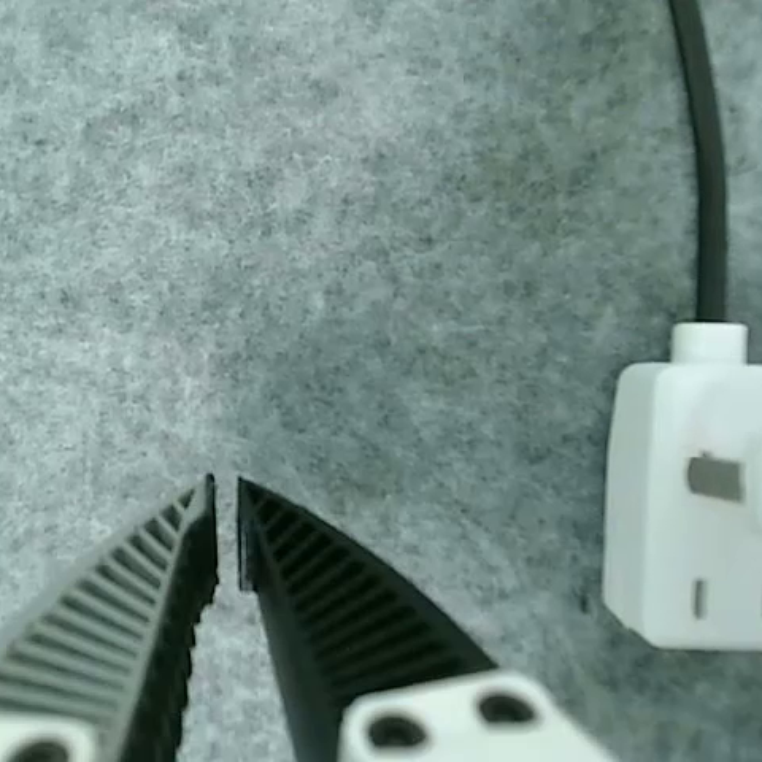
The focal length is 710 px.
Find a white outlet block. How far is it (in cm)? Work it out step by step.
Position in the image: (710, 526)
Endpoints: (704, 324), (704, 648)
Size in pixels = 648 - 324 = 324 px
Actual size ~ 5.5 cm
Distance = focal length * actual size / size in pixels = 710 * 5.5 / 324 = 12.1 cm
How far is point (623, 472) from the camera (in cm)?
13.0
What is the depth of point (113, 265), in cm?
14.3
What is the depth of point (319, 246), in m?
0.14
